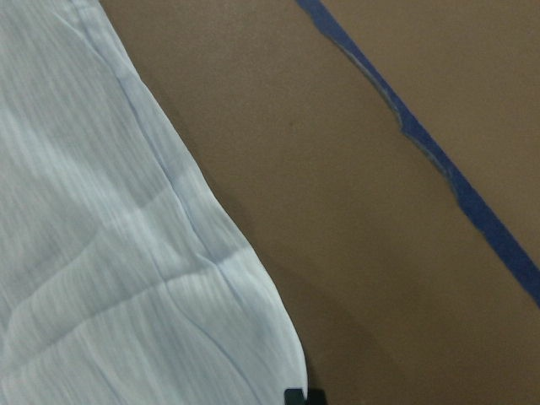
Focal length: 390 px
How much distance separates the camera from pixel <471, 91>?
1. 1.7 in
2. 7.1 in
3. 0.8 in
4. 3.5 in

2.

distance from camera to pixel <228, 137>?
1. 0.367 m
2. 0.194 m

2.

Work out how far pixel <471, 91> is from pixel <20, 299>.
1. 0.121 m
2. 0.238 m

2.

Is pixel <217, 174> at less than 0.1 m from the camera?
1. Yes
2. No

2.

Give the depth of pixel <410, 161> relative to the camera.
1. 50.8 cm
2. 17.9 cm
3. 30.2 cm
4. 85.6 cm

2.

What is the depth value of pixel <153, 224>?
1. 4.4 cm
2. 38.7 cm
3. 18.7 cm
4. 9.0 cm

3.

